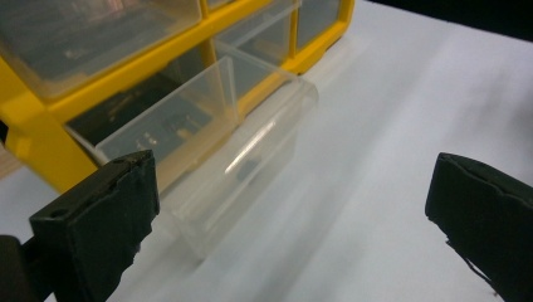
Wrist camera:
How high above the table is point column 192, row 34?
Its height is 4.5 inches.
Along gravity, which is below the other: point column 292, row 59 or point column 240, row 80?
It's point column 292, row 59.
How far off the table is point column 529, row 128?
Its height is 0.0 inches.
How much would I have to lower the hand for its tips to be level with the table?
The tips are 4.7 inches up.
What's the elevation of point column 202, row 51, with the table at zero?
Its height is 3.7 inches.
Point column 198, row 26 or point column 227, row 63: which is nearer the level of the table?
It's point column 227, row 63.
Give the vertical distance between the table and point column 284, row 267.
It's 0.0 inches up.
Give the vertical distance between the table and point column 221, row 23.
Its height is 4.4 inches.
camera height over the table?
The camera is at 8.4 inches.
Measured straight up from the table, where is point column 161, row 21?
Its height is 5.2 inches.
